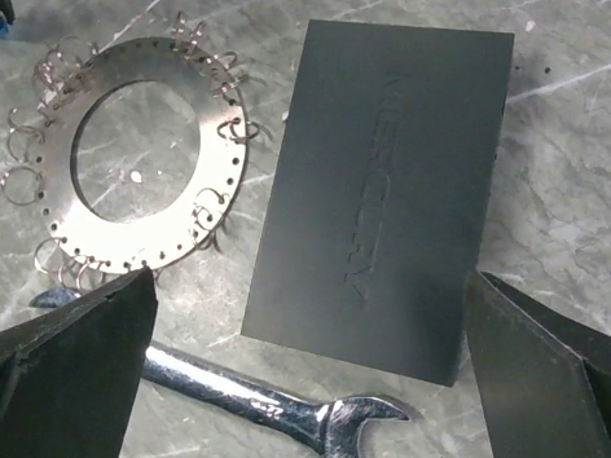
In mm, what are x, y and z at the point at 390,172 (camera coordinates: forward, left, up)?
(256, -39, 26)

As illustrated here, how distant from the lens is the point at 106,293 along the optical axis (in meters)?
0.131

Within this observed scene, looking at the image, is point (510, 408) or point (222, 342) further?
point (222, 342)

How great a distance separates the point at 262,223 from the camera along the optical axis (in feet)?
0.977

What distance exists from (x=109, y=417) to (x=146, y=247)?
203 mm

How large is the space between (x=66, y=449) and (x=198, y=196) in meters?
0.218

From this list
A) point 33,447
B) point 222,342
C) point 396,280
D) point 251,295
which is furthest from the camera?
point 222,342

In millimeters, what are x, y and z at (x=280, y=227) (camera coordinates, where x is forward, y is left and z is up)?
(269, 12, 1)

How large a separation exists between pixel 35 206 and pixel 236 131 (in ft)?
0.447

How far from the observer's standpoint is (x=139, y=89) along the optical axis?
0.335 m

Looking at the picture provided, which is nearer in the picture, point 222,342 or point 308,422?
point 308,422

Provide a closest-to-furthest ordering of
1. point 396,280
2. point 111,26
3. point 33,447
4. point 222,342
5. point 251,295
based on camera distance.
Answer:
point 33,447 < point 396,280 < point 251,295 < point 222,342 < point 111,26

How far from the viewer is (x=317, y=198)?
0.265 meters

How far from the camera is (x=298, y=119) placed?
0.274m

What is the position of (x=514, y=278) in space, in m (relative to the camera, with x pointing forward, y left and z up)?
(0.255, -0.096, -0.023)

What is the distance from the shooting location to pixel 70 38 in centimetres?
35.7

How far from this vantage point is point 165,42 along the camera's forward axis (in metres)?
0.332

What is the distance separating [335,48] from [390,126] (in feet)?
0.162

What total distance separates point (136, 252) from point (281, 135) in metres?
0.104

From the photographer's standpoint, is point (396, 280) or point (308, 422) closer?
point (396, 280)

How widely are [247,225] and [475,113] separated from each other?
0.129 m

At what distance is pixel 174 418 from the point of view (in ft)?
0.977

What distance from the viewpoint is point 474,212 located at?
0.241 m
